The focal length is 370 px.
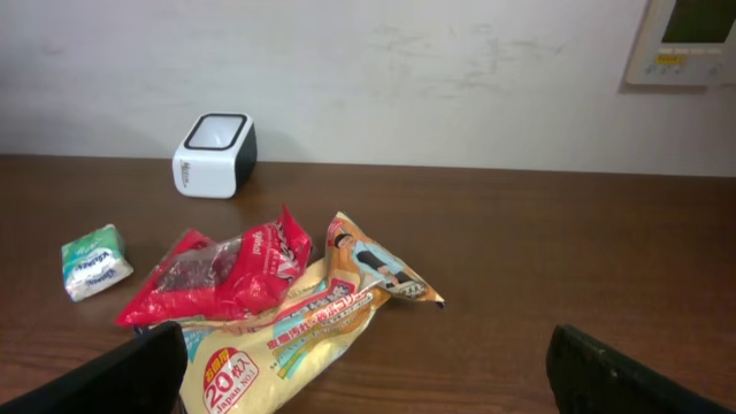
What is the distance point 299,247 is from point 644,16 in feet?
1.782

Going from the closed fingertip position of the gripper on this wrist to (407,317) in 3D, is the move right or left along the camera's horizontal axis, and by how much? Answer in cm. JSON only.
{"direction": "right", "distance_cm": 3.8}

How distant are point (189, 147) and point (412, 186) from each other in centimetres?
31.9

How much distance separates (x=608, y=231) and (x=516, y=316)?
0.213 m

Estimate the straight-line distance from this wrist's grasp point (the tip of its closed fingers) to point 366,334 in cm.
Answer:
23.2

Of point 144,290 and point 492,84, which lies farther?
point 492,84

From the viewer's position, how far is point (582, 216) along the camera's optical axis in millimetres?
482

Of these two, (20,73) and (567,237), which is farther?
(20,73)

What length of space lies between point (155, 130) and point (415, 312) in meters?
0.544

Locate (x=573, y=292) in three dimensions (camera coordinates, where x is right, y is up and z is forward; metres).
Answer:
(0.202, -0.084, 0.359)

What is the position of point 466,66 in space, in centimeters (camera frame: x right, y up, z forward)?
(14.7, 20.2, 53.9)

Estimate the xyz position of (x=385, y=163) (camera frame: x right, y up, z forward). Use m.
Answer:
(0.035, 0.069, 0.623)

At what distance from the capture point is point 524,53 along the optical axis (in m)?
0.524

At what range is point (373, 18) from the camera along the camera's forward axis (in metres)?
0.519

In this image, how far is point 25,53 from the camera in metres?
0.584

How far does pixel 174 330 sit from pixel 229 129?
0.493 m

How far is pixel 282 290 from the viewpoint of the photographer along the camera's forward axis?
11.59 inches

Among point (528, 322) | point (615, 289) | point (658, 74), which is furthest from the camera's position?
point (658, 74)

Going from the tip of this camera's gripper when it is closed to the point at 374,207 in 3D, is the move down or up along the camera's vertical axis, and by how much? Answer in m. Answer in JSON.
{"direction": "up", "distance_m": 0.032}

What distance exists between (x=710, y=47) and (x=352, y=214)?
52.9 centimetres

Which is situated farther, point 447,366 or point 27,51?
point 27,51

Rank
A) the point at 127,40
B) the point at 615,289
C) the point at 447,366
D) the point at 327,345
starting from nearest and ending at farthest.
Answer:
the point at 327,345 < the point at 447,366 < the point at 615,289 < the point at 127,40

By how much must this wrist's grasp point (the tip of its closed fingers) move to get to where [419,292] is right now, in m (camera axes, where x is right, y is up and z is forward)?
(0.041, -0.030, 0.185)

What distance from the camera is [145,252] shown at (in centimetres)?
41.3

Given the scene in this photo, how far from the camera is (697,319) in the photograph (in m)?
0.330

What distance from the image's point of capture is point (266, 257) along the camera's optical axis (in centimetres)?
30.0

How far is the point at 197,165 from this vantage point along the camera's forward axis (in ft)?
1.633
